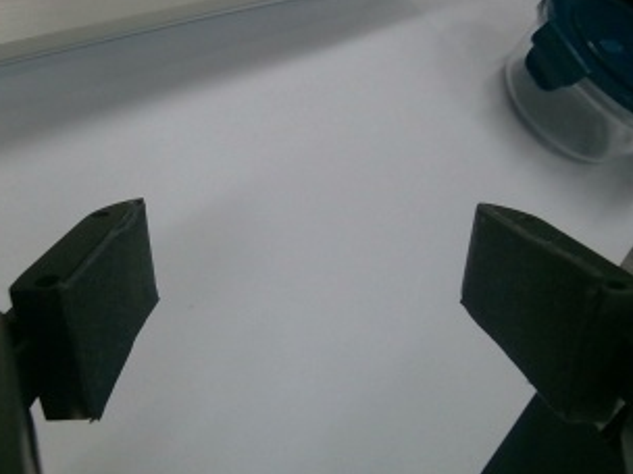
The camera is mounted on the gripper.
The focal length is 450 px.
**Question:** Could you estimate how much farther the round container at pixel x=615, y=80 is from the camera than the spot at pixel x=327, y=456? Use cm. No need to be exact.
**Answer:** about 14 cm

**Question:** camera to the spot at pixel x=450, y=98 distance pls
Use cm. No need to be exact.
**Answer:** about 36 cm

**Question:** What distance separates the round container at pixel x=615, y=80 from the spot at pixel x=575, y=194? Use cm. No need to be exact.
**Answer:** about 9 cm

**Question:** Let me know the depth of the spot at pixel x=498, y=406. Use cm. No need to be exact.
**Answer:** about 24 cm

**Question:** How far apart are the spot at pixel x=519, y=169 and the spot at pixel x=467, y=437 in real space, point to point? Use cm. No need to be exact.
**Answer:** about 21 cm

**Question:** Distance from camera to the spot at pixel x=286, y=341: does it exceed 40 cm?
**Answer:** no

